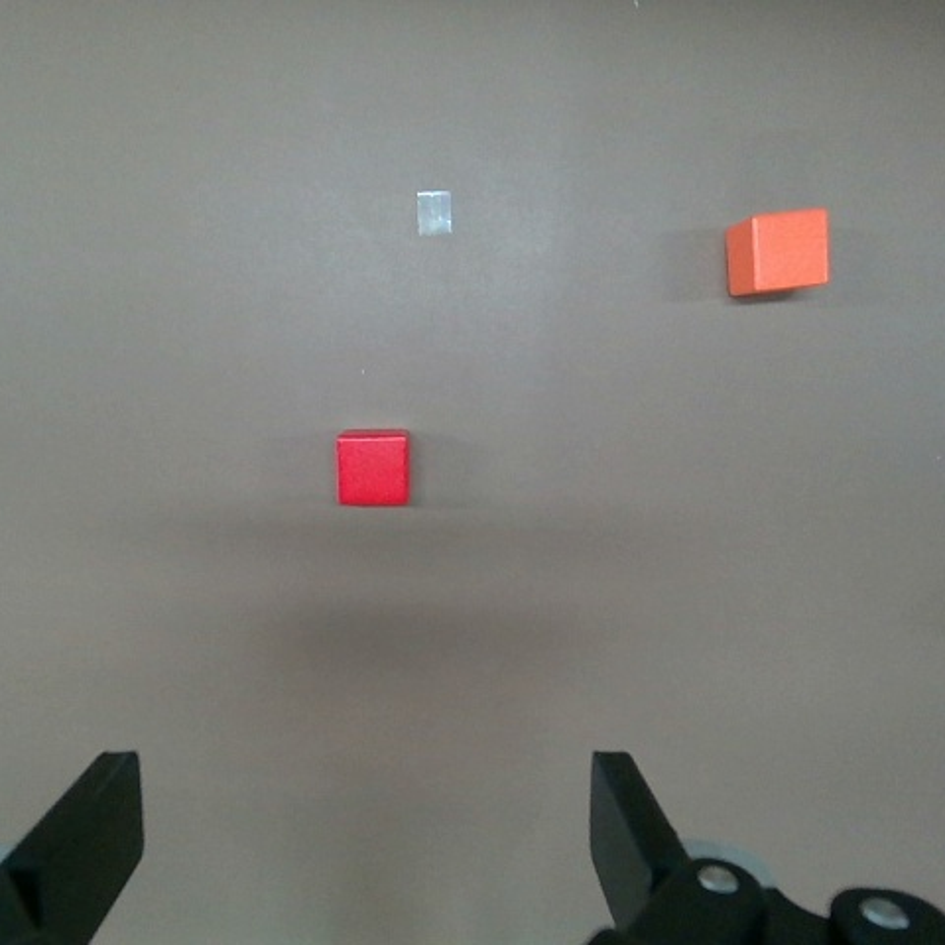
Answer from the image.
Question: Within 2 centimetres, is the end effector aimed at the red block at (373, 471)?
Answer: no

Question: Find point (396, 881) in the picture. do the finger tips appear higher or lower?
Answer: higher

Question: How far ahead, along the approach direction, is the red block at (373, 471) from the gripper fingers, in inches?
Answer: 14.8 inches

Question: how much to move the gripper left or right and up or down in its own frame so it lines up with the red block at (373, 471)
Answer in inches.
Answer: 0.8 inches left; 1.4 inches up

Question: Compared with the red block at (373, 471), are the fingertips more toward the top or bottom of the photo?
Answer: bottom

